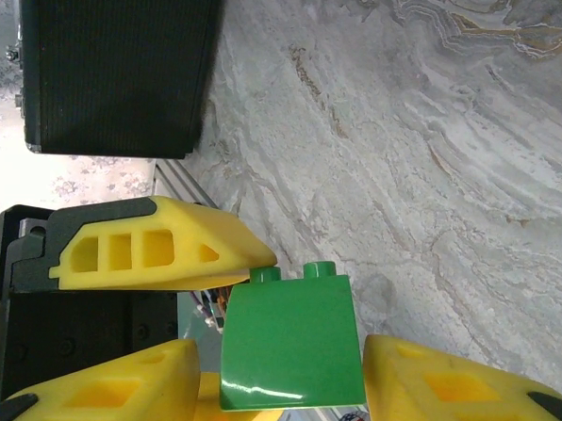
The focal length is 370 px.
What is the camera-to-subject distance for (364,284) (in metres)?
0.293

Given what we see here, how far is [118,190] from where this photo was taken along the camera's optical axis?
0.703 metres

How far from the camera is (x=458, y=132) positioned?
227mm

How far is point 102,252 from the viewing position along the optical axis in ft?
0.353

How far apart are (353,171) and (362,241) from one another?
2.23 inches

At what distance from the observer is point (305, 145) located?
0.348 meters

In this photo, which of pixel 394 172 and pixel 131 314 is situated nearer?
pixel 131 314

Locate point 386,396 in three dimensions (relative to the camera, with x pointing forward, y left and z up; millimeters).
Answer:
(75, -22, -39)

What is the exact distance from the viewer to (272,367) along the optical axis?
0.264 ft

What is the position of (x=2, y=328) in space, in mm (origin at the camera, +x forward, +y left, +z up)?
(115, 89, -38)

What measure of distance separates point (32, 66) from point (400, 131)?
380 millimetres

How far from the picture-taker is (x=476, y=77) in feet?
0.714

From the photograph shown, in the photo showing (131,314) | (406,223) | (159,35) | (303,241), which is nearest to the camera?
(131,314)

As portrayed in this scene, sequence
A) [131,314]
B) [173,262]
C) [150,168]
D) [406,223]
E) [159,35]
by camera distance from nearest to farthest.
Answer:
[173,262]
[131,314]
[406,223]
[159,35]
[150,168]

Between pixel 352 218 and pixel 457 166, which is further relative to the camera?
pixel 352 218

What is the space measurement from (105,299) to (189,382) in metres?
0.075

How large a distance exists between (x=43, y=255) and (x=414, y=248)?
0.219 m

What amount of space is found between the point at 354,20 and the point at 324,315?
27.7 centimetres

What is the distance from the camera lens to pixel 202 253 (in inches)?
3.97

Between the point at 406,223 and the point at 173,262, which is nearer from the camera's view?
the point at 173,262

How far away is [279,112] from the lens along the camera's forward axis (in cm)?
38.1

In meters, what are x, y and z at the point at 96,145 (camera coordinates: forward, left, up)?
(0.465, 0.235, 0.083)

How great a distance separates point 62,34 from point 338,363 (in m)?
0.450
